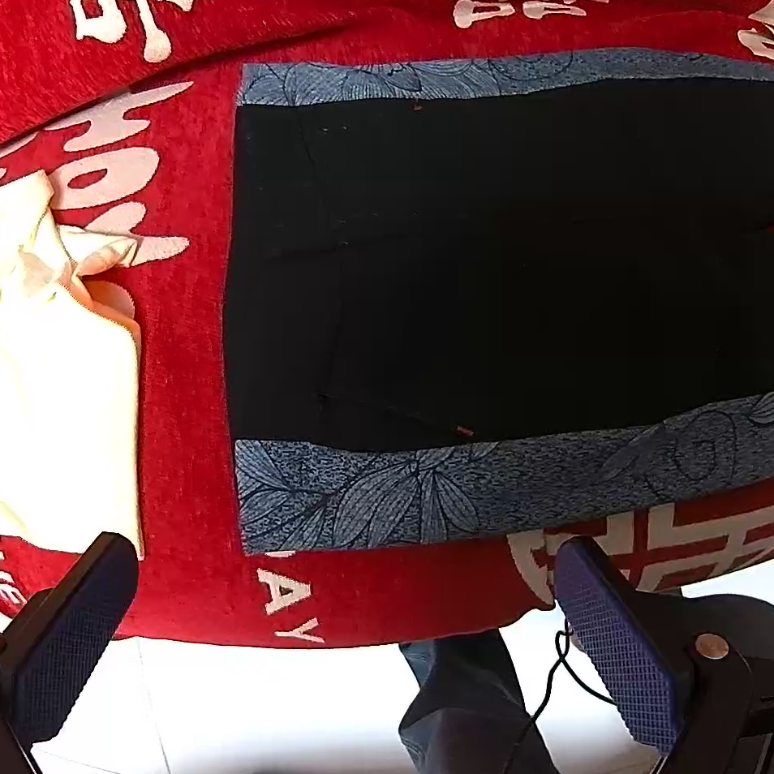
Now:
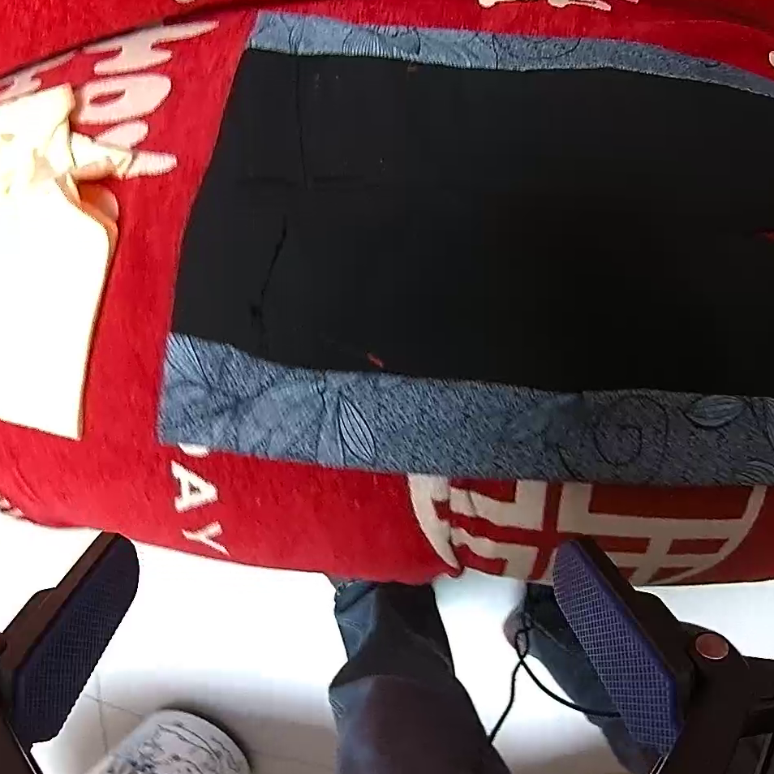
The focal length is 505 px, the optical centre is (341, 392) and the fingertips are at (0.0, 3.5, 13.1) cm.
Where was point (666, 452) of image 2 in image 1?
[736, 456]
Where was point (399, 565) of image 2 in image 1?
[501, 617]
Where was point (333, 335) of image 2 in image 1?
[414, 409]
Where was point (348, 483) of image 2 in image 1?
[449, 555]
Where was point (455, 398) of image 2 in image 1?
[550, 454]
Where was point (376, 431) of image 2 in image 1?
[478, 501]
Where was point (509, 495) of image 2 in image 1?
[601, 529]
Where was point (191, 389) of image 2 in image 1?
[271, 495]
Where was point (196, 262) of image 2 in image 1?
[241, 353]
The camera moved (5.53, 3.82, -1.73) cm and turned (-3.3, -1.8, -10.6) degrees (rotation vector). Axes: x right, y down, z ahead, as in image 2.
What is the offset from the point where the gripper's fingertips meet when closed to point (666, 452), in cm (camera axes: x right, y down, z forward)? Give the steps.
In image 1: (736, 456)
Lens distortion: too large to triangulate
Estimated depth ≈ 27.3 cm
Right of the camera ≈ 20.8 cm
Down from the camera ≈ 3.8 cm
Offset = (right, down, depth) - fingertips = (20.8, 3.8, 27.3) - (0.0, 3.5, 13.1) = (20.8, 0.3, 14.2) cm
Would the fingertips close on that exact spot? no
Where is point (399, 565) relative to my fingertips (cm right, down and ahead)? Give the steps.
In image 1: (501, 617)
Lens distortion: too large to triangulate
Estimated depth ≈ 35.7 cm
Right of the camera ≈ 4.3 cm
Down from the camera ≈ 12.8 cm
Offset = (right, down, depth) - fingertips = (4.3, 12.8, 35.7) - (0.0, 3.5, 13.1) = (4.3, 9.3, 22.6) cm
Would the fingertips close on that exact spot? no
